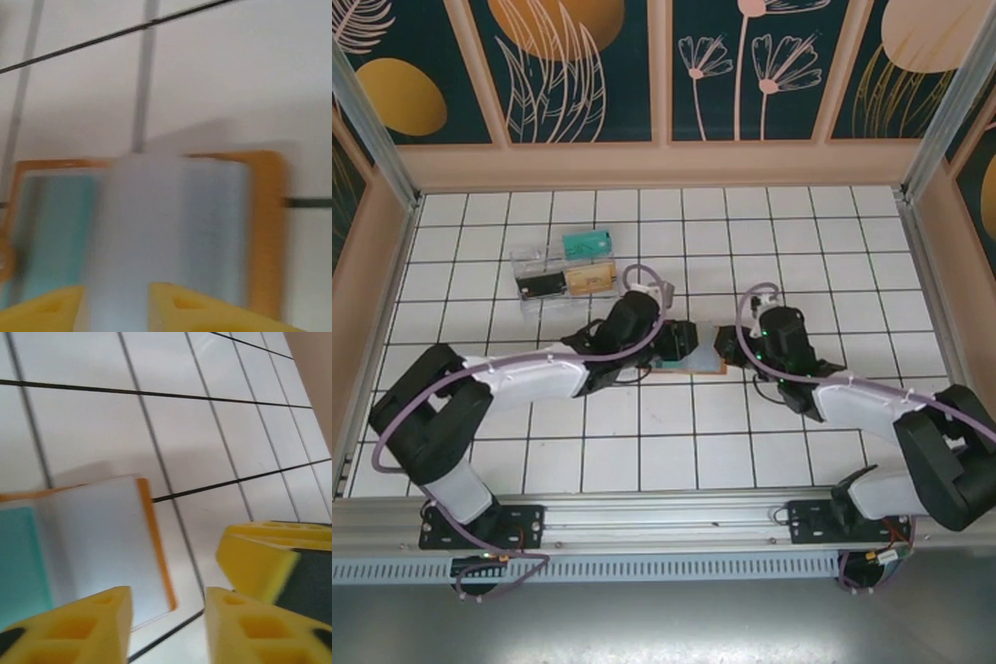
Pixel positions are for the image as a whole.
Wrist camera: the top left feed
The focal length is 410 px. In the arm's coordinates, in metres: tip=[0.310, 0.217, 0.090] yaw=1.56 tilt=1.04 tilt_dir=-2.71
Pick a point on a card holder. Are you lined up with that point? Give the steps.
Card holder: pixel (217, 213)
Spot straight below the gripper: (242, 317)
Gap right in the image ≈ 0.000 m
Gap up in the image ≈ 0.038 m
Image right, in the arm's axes = (cos(yaw), sin(yaw)) = (cos(1.56), sin(1.56)) = (0.011, 1.000)
Image up, in the arm's axes = (-sin(yaw), cos(yaw)) = (-1.000, 0.011)
Move = gap right × image right + gap up × image up = 0.000 × (0.011, 1.000) + 0.038 × (-1.000, 0.011) = (-0.038, 0.000) m
New position = tip + move = (0.310, 0.217) + (-0.038, 0.000) = (0.272, 0.217) m
Length of the move = √((-0.038)² + 0.000²) = 0.038 m
Lined up (within 0.02 m)? 0.038 ≥ 0.02, so no
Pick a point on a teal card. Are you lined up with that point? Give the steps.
Teal card: pixel (52, 223)
Spot straight below the gripper: (242, 317)
Gap right in the image ≈ -0.089 m
Gap up in the image ≈ 0.048 m
Image right, in the arm's axes = (cos(yaw), sin(yaw)) = (cos(1.56), sin(1.56)) = (0.011, 1.000)
Image up, in the arm's axes = (-sin(yaw), cos(yaw)) = (-1.000, 0.011)
Move = gap right × image right + gap up × image up = -0.089 × (0.011, 1.000) + 0.048 × (-1.000, 0.011) = (-0.049, -0.088) m
New position = tip + move = (0.310, 0.217) + (-0.049, -0.088) = (0.261, 0.129) m
Length of the move = √((-0.049)² + (-0.088)²) = 0.101 m
Lined up (within 0.02 m)? 0.101 ≥ 0.02, so no
